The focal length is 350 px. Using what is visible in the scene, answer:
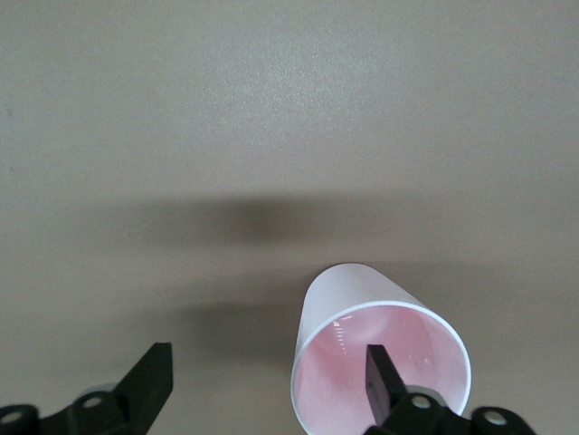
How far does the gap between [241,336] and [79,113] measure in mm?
163

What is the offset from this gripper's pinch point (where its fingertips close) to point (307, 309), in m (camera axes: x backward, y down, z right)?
(-0.014, -0.018, 0.018)

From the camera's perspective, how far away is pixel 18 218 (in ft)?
0.675

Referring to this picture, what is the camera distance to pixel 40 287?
0.214m

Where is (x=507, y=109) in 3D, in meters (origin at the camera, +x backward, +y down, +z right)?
(-0.203, -0.066, 0.126)

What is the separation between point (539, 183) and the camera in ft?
0.696

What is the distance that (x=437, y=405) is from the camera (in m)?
0.104

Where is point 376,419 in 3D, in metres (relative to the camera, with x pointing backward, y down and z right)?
(-0.129, 0.073, 0.031)

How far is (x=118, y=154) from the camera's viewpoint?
20.1cm

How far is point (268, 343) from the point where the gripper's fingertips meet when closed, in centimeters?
6.4

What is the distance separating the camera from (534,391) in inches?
9.38

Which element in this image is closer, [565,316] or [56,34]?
[56,34]

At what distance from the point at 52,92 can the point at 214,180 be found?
10.1 centimetres

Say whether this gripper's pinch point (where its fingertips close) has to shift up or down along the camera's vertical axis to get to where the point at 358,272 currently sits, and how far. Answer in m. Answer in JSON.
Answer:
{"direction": "up", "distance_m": 0.034}

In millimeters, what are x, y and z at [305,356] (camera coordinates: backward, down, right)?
(-187, 72, 7)

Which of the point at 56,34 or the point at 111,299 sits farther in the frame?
the point at 111,299

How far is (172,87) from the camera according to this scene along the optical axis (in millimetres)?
195

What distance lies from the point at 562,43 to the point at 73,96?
0.909 ft

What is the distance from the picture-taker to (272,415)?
235 mm

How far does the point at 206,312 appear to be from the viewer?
22.0 centimetres

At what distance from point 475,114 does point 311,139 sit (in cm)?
9.7

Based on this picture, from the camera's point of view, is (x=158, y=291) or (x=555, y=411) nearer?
(x=158, y=291)

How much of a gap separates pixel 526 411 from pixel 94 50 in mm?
356

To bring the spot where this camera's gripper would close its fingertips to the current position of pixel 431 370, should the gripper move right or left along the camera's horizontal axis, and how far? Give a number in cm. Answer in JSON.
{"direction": "right", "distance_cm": 7.7}

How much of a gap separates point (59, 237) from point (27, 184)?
0.035 metres
